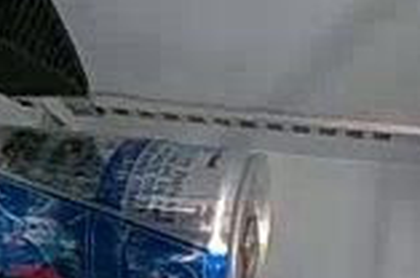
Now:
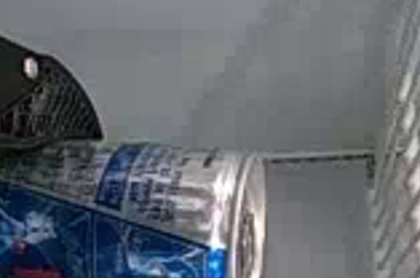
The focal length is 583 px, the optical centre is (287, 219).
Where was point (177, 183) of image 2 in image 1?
moved
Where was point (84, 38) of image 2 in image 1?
out of view
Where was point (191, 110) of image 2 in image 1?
[337, 13]
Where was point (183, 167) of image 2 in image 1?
moved
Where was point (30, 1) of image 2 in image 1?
out of view
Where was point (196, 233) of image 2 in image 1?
moved
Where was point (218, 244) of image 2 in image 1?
moved
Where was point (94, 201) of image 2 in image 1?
moved
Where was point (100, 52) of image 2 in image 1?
out of view
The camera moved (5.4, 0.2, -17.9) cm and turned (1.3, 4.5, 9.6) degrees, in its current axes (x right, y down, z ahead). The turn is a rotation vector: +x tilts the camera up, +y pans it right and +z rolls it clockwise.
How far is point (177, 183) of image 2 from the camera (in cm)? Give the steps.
Match in image 1: it moved, so can't triangulate
Estimated depth ≈ 16.0 cm
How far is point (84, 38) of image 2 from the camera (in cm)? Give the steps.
Match in image 1: out of view, so can't triangulate
Estimated depth ≈ 30.5 cm
